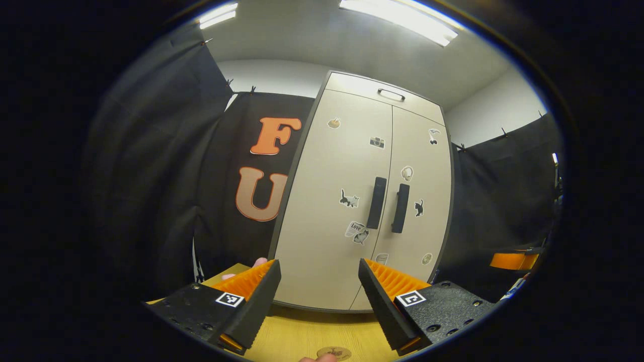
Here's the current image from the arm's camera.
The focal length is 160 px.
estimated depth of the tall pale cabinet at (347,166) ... 41.2 centimetres
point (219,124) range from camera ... 83.5 centimetres
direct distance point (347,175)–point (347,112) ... 23.3 centimetres
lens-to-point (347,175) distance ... 40.7 centimetres
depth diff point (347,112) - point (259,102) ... -51.2 centimetres
